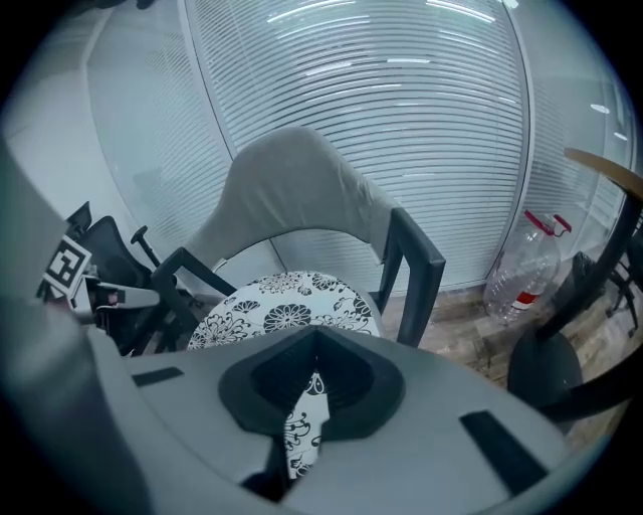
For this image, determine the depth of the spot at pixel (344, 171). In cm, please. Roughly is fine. 27
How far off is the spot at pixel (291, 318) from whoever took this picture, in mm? 267
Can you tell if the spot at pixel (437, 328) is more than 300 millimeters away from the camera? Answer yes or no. Yes
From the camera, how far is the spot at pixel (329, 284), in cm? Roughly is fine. 32
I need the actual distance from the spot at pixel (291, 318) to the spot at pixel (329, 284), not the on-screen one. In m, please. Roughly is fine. 0.10
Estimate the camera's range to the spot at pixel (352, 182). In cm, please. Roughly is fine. 26
